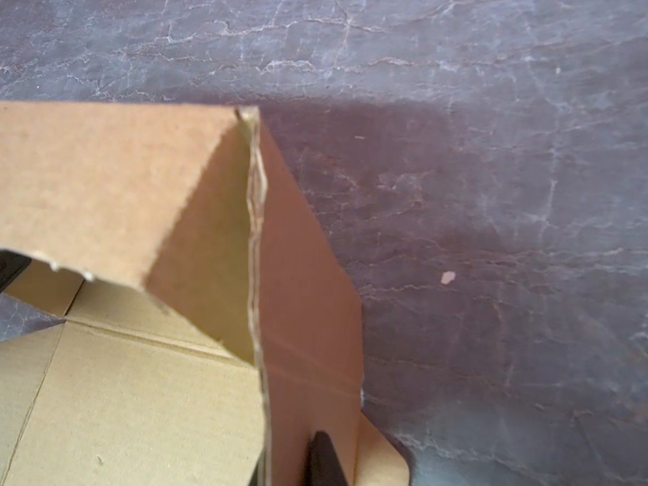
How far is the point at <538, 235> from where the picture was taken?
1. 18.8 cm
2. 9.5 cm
1
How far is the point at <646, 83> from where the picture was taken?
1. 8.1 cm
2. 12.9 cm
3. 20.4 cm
3
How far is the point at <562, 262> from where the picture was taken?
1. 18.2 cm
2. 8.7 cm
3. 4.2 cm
1
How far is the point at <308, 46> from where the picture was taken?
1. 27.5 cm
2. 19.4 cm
1
